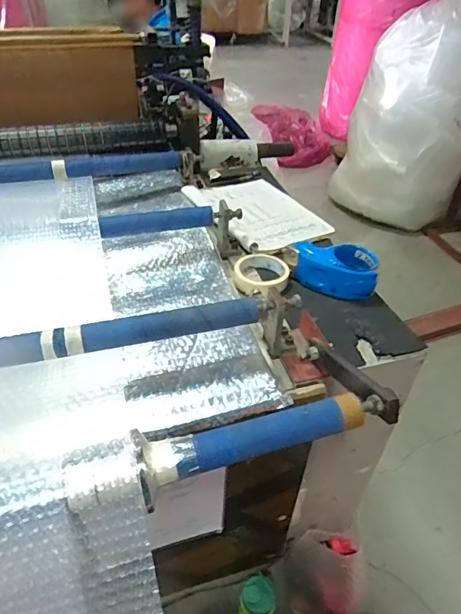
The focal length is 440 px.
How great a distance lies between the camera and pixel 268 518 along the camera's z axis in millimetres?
859

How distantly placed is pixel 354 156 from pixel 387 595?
2.032 m

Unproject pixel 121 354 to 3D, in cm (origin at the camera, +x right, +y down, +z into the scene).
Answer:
(-15.4, 6.7, 62.7)

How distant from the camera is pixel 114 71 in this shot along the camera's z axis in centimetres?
107.5

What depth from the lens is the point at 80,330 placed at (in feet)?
1.768

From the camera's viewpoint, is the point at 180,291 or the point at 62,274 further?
the point at 180,291

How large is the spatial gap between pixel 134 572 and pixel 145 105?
1.082m

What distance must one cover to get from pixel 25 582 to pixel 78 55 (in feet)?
3.547

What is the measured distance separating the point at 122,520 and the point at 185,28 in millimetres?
1124

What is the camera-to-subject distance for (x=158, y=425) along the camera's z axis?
22.03 inches

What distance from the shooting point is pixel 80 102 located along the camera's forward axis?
1.116 metres

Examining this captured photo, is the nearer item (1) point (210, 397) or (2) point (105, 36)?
(1) point (210, 397)

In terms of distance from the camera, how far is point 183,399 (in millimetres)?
578

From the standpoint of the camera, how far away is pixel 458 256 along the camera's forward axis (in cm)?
224.5

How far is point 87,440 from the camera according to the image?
543 mm

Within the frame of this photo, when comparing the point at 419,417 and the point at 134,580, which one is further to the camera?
the point at 419,417

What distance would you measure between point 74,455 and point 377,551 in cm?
104.4

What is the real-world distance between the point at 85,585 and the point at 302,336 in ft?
1.379

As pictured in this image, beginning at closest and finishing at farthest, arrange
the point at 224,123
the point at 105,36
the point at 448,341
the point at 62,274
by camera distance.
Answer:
the point at 62,274
the point at 105,36
the point at 224,123
the point at 448,341

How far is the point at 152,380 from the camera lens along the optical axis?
1.956 ft

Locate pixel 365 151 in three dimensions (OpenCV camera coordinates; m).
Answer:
(0.697, -0.805, 2.296)

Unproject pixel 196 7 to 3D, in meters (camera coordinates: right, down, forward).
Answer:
(-0.084, -0.734, 1.089)

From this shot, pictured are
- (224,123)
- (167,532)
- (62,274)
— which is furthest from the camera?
(224,123)
